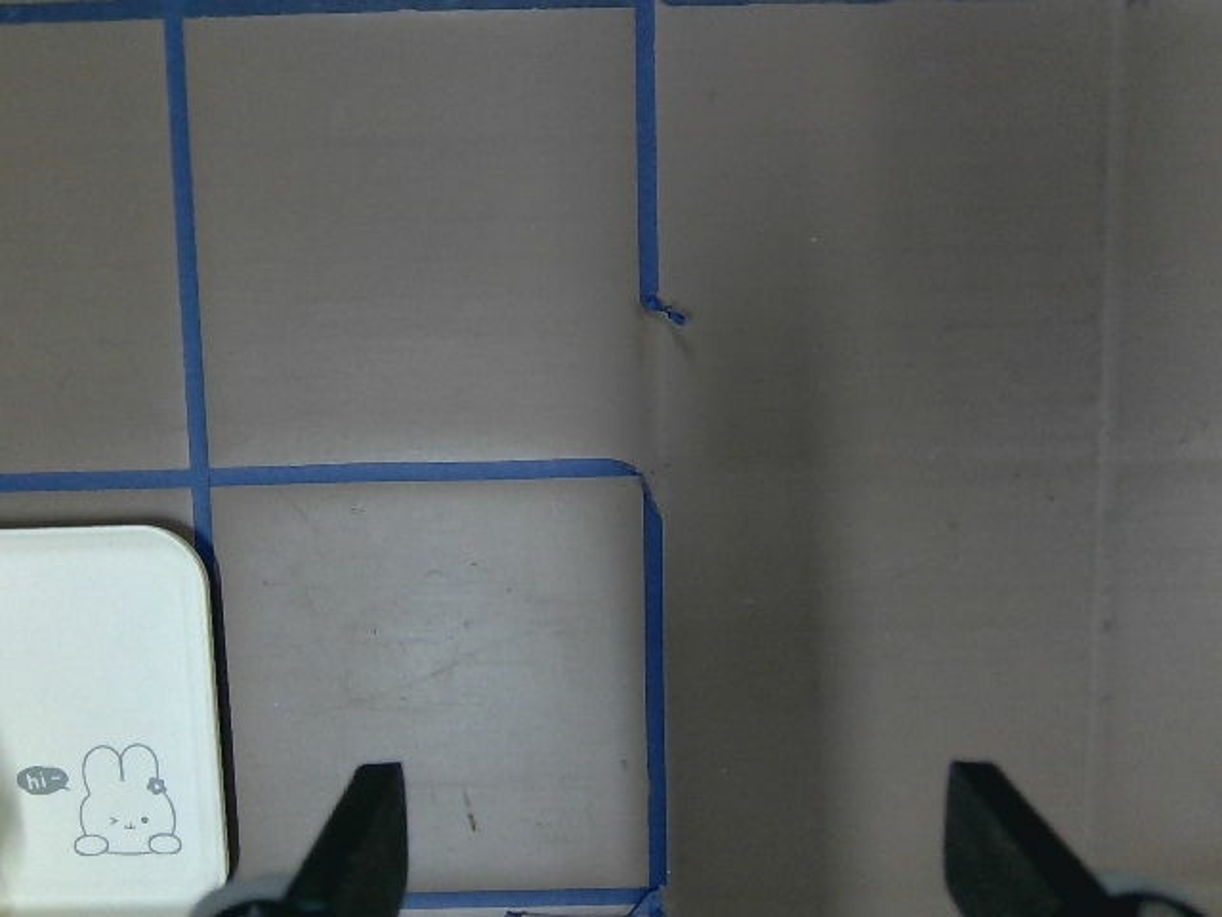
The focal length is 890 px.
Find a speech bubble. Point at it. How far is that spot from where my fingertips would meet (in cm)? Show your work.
Where the fingertips would meet: at (684, 780), depth: about 16.0 cm
Speech bubble: at (41, 782), depth: about 48.4 cm
Forward = object depth - fingertip depth = 48.4 - 16.0 = 32.4 cm
Right of the fingertips: about -32.8 cm
Down from the fingertips: about 11.8 cm
Total distance = sqrt(forward^2 + right^2 + down^2) = sqrt(32.4^2 + (-32.8)^2 + 11.8^2) = 47.6 cm
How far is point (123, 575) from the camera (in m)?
0.47
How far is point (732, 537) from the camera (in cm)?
47.5
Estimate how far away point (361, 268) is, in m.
0.46
